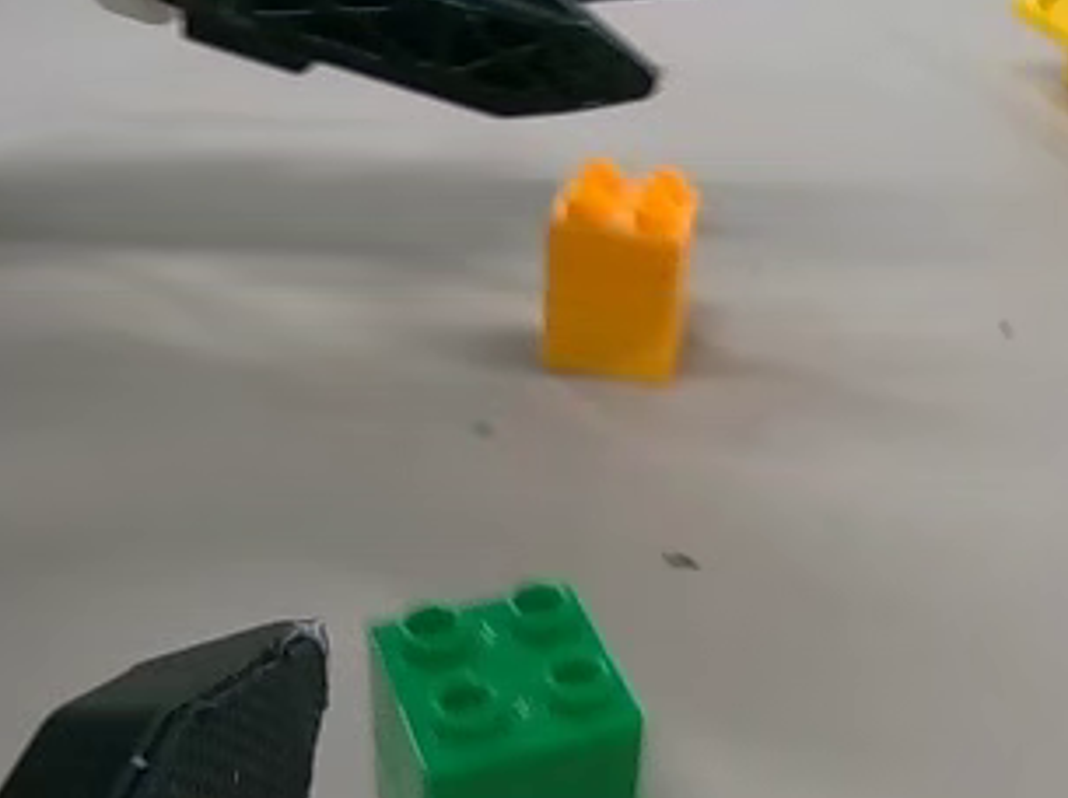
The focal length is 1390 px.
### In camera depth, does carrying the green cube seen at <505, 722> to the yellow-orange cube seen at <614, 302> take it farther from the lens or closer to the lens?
farther

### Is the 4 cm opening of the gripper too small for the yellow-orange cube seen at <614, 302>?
no

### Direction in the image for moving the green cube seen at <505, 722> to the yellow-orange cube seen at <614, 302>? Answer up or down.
up

